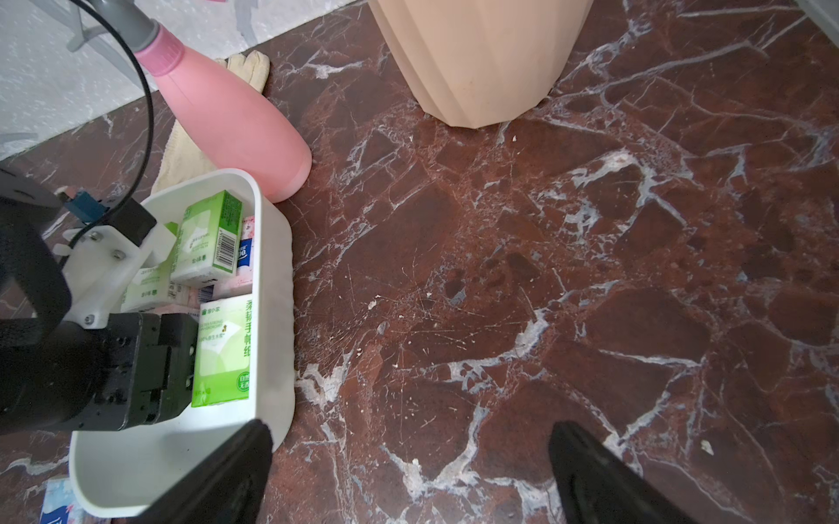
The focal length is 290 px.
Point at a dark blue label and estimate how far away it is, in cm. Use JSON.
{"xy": [246, 243], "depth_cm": 28.0}
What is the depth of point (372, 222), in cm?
29.2
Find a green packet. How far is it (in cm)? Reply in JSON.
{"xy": [223, 357], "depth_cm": 21.9}
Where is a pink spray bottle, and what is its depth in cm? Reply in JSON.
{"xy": [240, 129], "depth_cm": 25.9}
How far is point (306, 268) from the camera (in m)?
0.296
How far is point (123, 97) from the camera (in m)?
0.488
